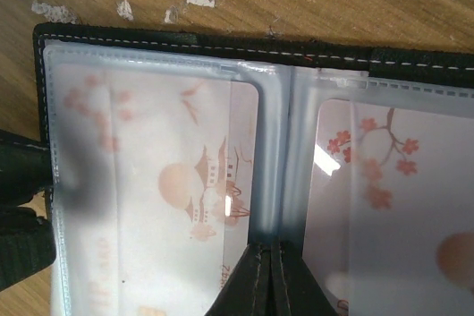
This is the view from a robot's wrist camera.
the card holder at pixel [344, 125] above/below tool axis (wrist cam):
4.1 centimeters up
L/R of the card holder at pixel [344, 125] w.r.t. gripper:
right
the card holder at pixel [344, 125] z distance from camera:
7.6 centimeters
